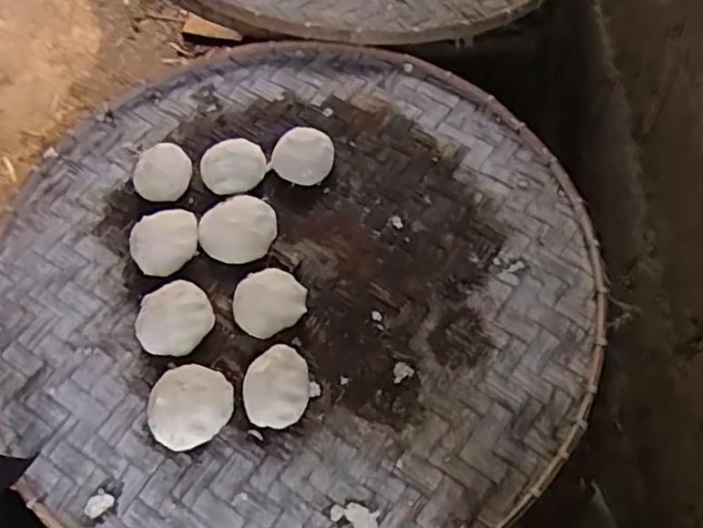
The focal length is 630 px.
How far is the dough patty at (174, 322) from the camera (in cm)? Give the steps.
Edge pixels: (135, 320), (215, 320)
Real size ≈ 9.1 cm
Apparent size = 215 − 135 = 80 px
Distance = focal length × real size ÷ apparent size = 630 × 9.1 ÷ 80 = 71.7 cm
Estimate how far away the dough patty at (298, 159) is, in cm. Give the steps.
Edge pixels: (270, 157), (334, 157)
Real size ≈ 8.3 cm
Apparent size = 334 − 270 = 64 px
Distance = focal length × real size ÷ apparent size = 630 × 8.3 ÷ 64 = 81.7 cm
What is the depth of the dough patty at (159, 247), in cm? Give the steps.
Edge pixels: (128, 243), (197, 243)
Real size ≈ 8.3 cm
Apparent size = 197 − 128 = 69 px
Distance = focal length × real size ÷ apparent size = 630 × 8.3 ÷ 69 = 75.8 cm
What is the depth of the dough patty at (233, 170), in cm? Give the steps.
Edge pixels: (199, 166), (268, 166)
Real size ≈ 8.9 cm
Apparent size = 268 − 199 = 69 px
Distance = focal length × real size ÷ apparent size = 630 × 8.9 ÷ 69 = 81.3 cm
